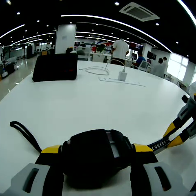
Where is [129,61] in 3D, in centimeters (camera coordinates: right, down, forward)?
(128.9, -154.5, 319.2)

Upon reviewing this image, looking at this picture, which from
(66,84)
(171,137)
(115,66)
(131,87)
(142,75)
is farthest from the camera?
(115,66)

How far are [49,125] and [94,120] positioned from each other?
0.11m

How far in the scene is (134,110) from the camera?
25.7 cm

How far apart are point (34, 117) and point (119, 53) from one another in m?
3.17

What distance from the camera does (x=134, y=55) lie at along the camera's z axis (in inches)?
133.92

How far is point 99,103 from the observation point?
264mm

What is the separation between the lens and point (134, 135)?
17.5 centimetres

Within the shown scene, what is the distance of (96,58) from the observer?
3.06m

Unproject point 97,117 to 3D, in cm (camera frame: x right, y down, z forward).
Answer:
(-0.2, 4.9, 21.1)

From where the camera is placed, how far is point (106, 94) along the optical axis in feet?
1.04

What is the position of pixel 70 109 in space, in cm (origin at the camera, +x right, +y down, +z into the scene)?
(-7.4, 2.9, 22.3)

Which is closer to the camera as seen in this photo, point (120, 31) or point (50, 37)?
point (50, 37)

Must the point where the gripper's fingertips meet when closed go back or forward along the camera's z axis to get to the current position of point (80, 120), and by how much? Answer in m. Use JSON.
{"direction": "forward", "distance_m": 0.085}

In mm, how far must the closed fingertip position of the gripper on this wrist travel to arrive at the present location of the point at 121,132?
85

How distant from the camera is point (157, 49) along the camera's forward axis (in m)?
4.75

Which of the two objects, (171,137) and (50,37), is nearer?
(171,137)

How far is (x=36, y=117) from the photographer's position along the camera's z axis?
177 mm

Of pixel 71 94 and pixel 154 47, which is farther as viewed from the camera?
pixel 154 47

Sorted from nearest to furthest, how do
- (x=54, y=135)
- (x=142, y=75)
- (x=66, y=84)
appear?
(x=54, y=135) < (x=66, y=84) < (x=142, y=75)

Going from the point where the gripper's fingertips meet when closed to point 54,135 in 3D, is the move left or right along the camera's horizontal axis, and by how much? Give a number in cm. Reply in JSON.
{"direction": "left", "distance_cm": 9.5}

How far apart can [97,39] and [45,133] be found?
21.970 feet

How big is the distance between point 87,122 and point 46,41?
6.54 m

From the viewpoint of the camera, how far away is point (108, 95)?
0.31 meters

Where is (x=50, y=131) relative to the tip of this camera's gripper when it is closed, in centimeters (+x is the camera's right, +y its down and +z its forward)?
(-10.7, 0.3, 4.2)

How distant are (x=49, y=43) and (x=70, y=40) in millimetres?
1530

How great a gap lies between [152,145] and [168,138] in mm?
70
